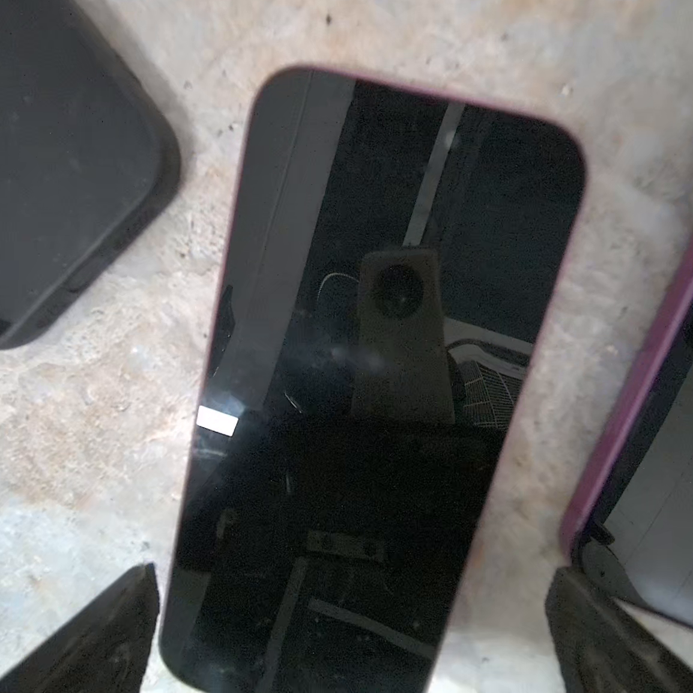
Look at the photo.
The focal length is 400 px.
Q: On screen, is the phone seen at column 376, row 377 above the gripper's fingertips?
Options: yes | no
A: yes
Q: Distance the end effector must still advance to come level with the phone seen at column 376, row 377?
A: 23 millimetres
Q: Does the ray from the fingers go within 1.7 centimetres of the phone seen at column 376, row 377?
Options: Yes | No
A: No
